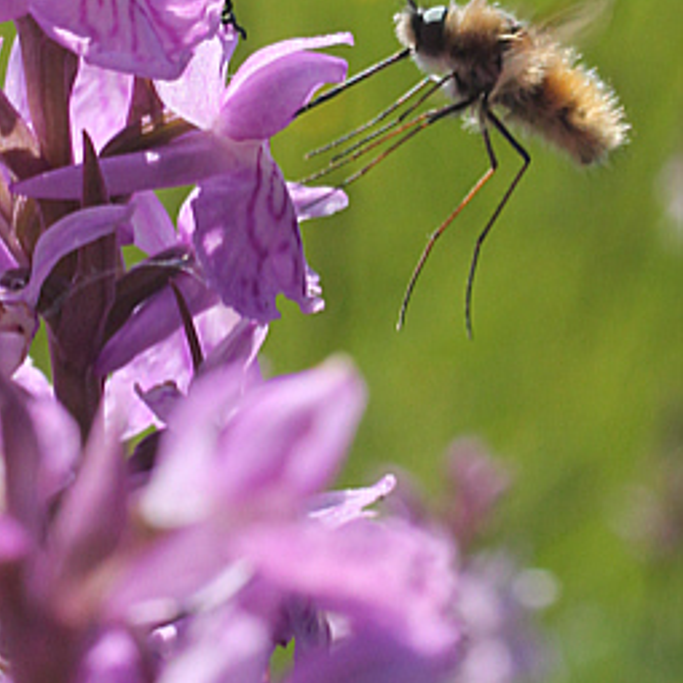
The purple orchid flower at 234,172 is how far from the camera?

It's 11.5 centimetres away.

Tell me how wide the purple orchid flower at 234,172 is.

1.3 centimetres wide.

